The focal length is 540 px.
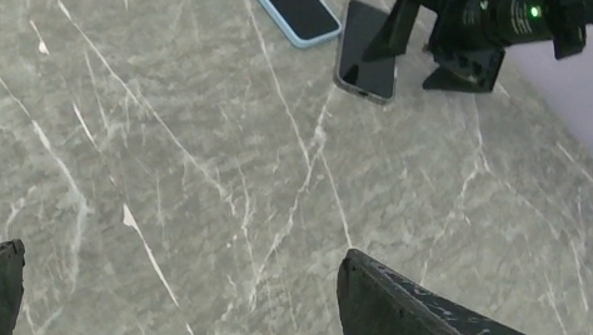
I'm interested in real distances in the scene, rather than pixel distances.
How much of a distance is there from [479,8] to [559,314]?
0.32 metres

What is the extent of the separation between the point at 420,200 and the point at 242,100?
8.58 inches

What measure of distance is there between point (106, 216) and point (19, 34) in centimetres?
20.8

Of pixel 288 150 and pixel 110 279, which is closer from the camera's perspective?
pixel 110 279

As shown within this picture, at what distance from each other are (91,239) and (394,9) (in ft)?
1.28

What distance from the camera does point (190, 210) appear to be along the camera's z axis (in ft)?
1.56

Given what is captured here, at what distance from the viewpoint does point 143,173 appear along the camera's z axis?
474mm

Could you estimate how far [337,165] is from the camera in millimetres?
578

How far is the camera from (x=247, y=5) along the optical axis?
64.4 cm

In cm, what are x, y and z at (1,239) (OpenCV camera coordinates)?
(-23.1, 5.6, 38.9)

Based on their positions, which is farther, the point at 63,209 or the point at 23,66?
the point at 23,66

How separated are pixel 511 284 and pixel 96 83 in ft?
1.54

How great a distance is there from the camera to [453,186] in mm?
635

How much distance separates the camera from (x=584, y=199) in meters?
0.72

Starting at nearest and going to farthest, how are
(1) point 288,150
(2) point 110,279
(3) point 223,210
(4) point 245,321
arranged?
1. (2) point 110,279
2. (4) point 245,321
3. (3) point 223,210
4. (1) point 288,150

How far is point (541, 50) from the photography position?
81.6 cm

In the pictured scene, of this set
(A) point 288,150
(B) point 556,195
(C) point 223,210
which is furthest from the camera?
(B) point 556,195

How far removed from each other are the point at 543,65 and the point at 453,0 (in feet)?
1.00

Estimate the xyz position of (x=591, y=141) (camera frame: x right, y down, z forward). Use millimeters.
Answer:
(385, -32, 797)

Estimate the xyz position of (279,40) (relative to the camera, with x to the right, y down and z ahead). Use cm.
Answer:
(-2.3, -14.6, 63.6)

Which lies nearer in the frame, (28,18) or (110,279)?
(110,279)

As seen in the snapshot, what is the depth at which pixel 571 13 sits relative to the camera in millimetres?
470

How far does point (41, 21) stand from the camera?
50.7cm
